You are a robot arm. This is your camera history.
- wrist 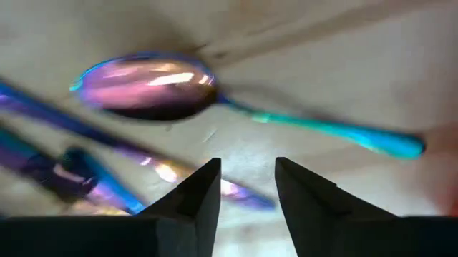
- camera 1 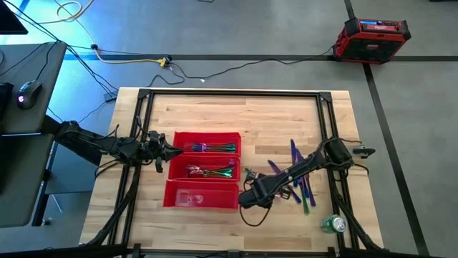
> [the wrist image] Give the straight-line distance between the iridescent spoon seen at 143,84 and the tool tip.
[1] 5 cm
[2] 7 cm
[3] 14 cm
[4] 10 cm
[2]
